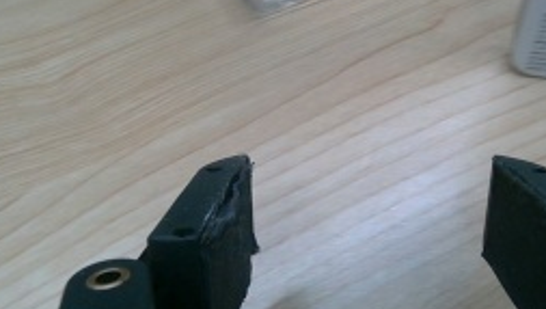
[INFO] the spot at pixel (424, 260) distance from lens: 4.7 inches
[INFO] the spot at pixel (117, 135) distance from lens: 6.4 inches
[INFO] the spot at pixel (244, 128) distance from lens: 6.2 inches
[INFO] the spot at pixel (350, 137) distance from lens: 5.8 inches
